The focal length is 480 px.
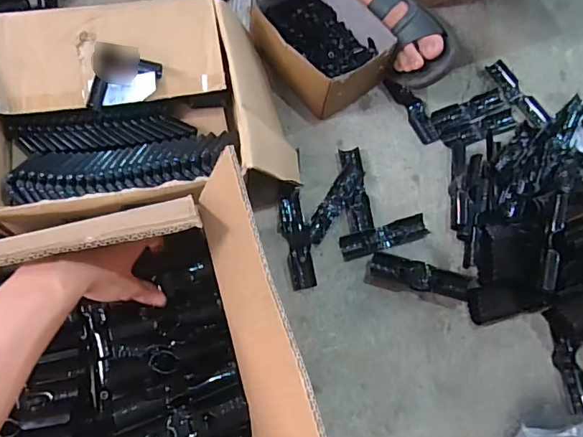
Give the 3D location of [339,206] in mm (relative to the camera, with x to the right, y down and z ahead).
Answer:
(69, -18, 702)

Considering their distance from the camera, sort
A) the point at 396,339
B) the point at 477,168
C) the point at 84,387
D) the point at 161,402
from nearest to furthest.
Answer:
the point at 161,402 → the point at 84,387 → the point at 396,339 → the point at 477,168

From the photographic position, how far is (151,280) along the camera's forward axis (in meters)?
0.55

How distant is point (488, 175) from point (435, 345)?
0.833 ft

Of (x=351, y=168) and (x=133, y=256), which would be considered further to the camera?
(x=351, y=168)

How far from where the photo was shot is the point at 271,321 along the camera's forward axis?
0.40 meters

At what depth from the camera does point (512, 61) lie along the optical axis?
835 mm

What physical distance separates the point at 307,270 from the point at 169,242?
19.7 centimetres

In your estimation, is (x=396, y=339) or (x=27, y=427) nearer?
(x=27, y=427)

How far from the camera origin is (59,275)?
0.39 meters

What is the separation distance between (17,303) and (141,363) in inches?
7.56

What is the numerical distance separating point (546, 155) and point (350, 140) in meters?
0.30

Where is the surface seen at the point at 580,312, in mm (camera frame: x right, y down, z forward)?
(356, 116, 629)

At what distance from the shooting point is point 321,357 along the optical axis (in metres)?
0.64

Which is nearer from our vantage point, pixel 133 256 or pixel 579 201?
pixel 133 256

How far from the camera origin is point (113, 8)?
0.64 metres

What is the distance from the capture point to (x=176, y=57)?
64.1 cm

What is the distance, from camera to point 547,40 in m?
0.86

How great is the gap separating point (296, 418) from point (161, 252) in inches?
10.58

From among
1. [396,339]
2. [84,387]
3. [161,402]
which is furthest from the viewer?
[396,339]

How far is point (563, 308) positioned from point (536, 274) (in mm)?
50

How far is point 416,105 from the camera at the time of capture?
0.77 meters

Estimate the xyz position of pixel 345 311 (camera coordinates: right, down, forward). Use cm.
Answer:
(7.2, 12.6, 66.1)
